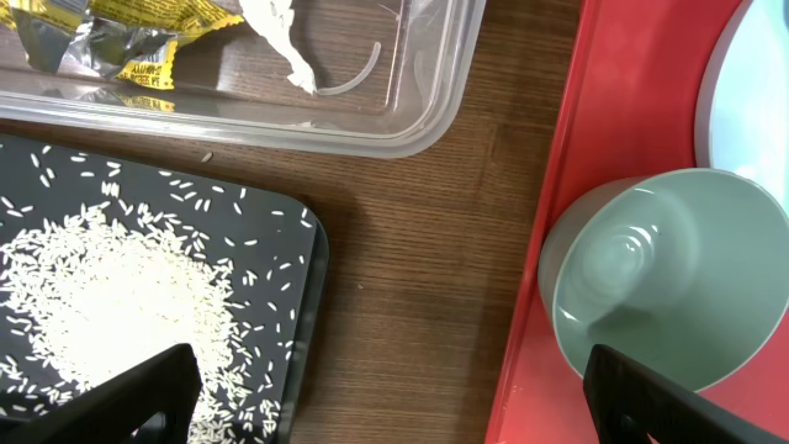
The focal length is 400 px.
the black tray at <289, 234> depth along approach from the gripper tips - 11.9 centimeters.
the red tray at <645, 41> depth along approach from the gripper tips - 15.6 centimeters.
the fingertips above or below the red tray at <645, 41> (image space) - Below.
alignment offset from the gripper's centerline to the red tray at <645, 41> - Right: 13.0 centimeters, up: 6.7 centimeters.
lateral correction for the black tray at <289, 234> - Left.
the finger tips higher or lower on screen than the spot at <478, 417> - Higher.
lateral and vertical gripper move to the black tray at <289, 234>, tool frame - Left: 5.6 centimeters, down: 2.7 centimeters.
